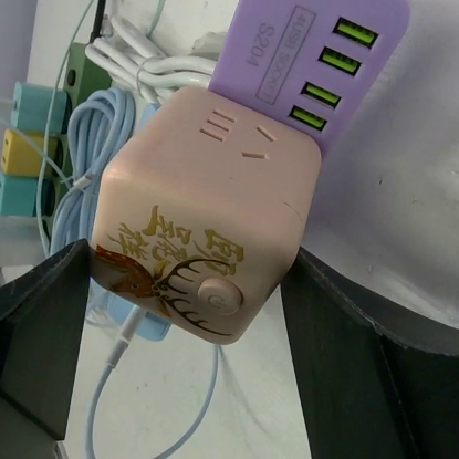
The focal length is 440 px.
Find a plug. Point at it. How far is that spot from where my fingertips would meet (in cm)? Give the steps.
Where the fingertips would meet: at (186, 252), depth ≈ 14.9 cm
Plug: at (205, 199), depth ≈ 11.7 cm
Forward = object depth − fingertip depth = 11.7 − 14.9 = -3.2 cm
Right of the fingertips ≈ 0.5 cm
Down from the fingertips ≈ -1.8 cm
Distance = √(forward² + right² + down²) = √((-3.2)² + 0.5² + (-1.8)²) = 3.7 cm
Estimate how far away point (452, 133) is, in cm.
15.4
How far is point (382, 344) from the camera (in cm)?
7.0
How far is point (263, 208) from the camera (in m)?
0.118
